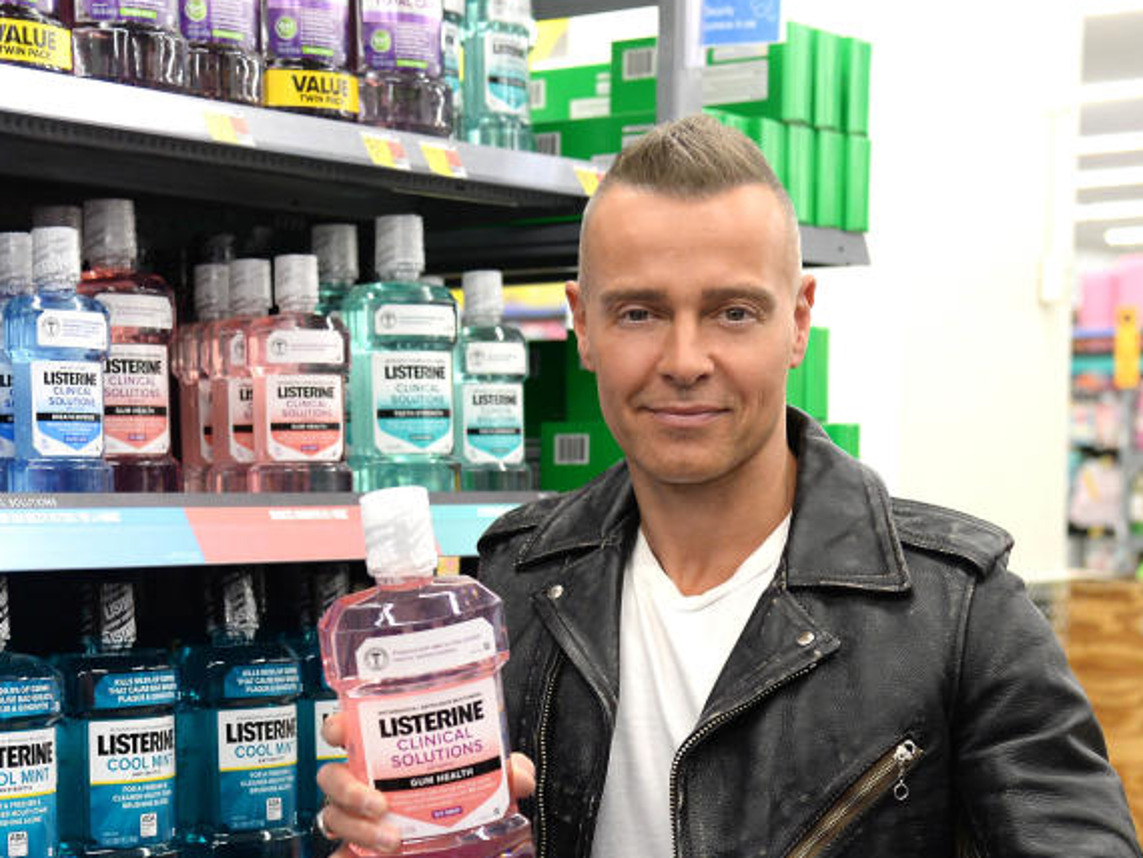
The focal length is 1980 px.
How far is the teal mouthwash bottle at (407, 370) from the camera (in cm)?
267.0
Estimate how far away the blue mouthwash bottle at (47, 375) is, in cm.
228.5
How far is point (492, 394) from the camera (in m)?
2.803
